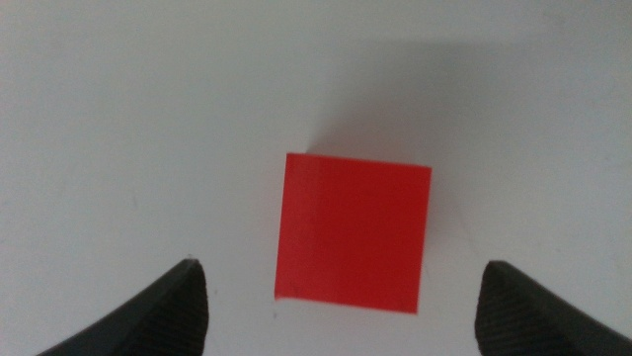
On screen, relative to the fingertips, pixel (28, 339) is lower.
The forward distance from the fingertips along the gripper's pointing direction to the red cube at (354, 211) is 4 centimeters.
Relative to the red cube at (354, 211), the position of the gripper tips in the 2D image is lower.
